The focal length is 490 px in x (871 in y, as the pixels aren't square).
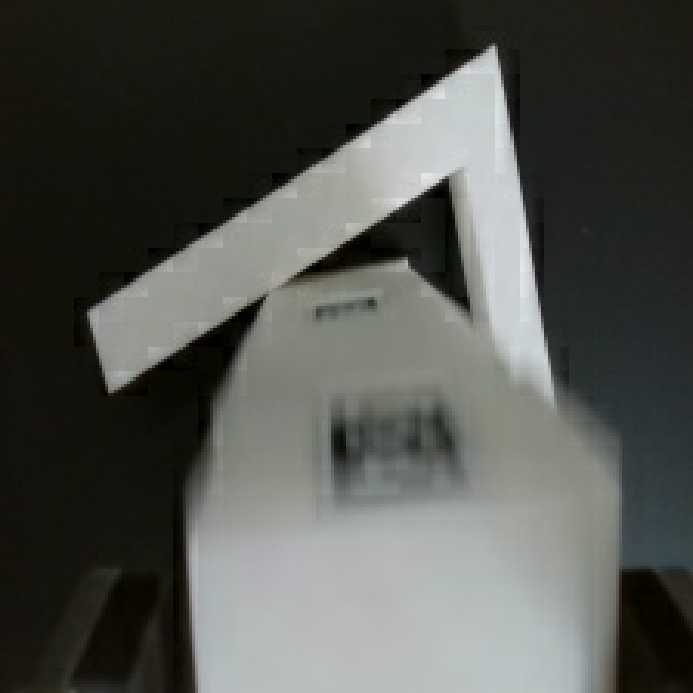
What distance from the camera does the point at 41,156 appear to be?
21.2 cm

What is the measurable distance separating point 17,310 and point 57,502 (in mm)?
53

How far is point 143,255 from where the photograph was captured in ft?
0.720

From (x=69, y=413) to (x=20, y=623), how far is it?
0.216 ft

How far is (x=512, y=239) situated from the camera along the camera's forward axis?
0.201m

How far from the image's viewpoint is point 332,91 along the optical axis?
0.710 feet

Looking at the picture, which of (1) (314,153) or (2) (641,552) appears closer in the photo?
(1) (314,153)

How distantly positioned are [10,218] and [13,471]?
66 millimetres

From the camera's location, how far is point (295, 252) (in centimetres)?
19.4

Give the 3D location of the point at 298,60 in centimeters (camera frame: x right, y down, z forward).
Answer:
(-2.3, -6.9, 21.4)

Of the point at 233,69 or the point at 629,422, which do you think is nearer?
the point at 233,69

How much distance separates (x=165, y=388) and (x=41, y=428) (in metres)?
0.057

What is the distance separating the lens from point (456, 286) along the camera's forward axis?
0.228 meters

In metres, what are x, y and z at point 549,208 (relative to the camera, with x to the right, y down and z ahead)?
(0.092, -0.035, 0.228)

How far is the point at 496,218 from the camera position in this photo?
0.199 metres

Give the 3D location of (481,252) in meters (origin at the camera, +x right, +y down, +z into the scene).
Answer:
(0.053, -0.021, 0.201)

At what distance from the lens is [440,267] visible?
22.8 centimetres

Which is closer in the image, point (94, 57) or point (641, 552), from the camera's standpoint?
point (94, 57)

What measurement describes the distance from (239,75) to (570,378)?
17.4 centimetres

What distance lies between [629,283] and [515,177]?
78mm

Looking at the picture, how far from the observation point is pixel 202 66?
21.2 centimetres
